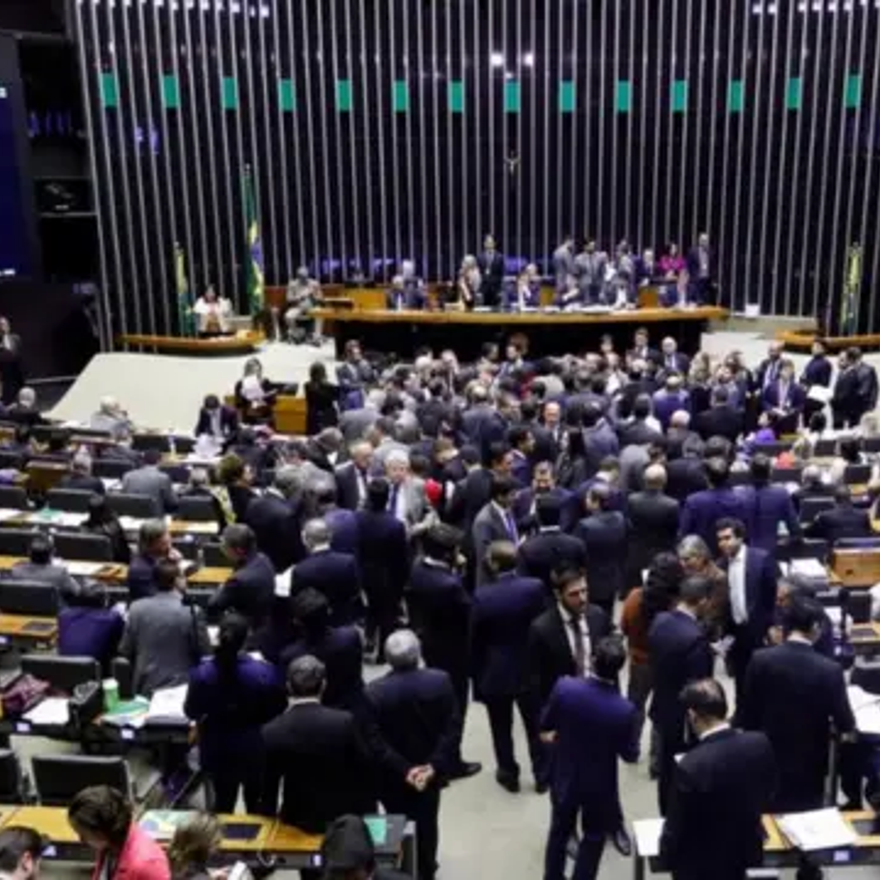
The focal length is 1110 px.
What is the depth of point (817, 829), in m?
4.391
